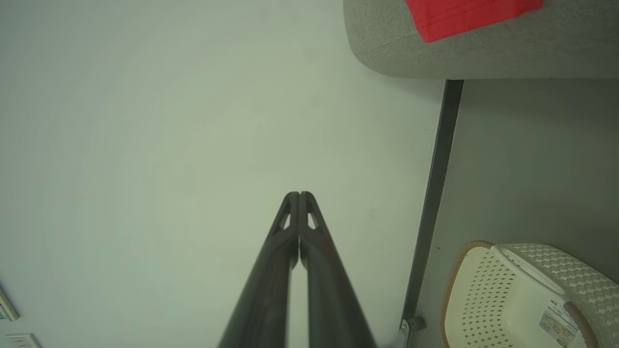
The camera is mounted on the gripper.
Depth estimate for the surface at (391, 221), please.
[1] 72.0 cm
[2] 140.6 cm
[1] 72.0 cm
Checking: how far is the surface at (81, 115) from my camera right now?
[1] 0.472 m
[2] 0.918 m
[1] 0.472 m
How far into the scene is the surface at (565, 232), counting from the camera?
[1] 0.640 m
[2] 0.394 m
[2] 0.394 m
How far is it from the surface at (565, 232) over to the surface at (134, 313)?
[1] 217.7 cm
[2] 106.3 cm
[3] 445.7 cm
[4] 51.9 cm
[2] 106.3 cm
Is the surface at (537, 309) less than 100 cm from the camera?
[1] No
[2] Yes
[2] Yes
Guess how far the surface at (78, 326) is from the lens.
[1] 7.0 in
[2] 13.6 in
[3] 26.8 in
[3] 26.8 in
